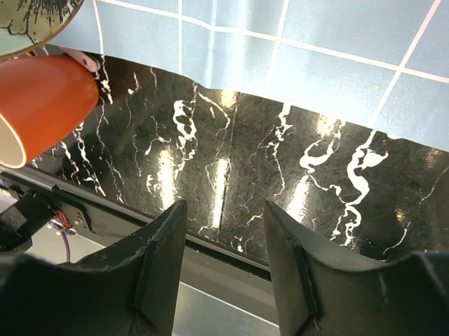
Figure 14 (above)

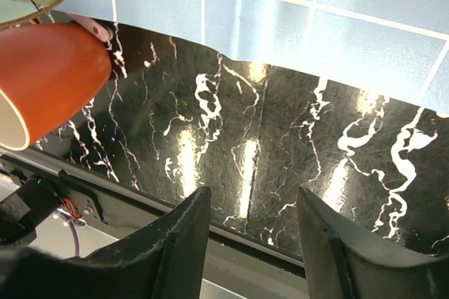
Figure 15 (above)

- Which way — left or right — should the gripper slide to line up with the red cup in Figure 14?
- left
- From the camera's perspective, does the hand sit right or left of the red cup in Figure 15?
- right
